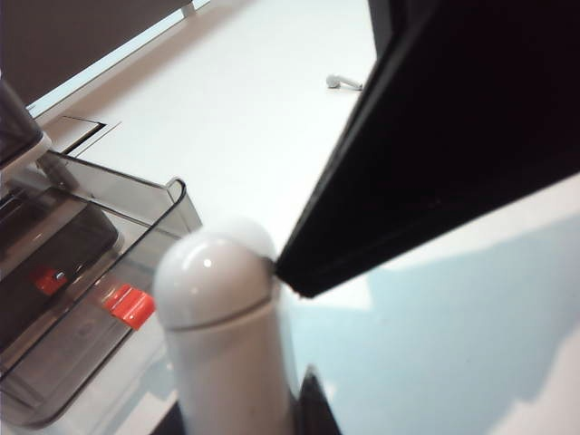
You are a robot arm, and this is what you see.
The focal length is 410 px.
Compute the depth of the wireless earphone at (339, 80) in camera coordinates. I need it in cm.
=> around 44.9 centimetres
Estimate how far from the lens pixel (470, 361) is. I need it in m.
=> around 0.217 metres
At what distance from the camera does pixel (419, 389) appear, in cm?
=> around 21.3 centimetres
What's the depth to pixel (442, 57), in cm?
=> around 7.1 centimetres
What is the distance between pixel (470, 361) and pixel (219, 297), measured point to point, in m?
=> around 0.192 metres
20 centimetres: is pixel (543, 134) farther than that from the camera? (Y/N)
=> N
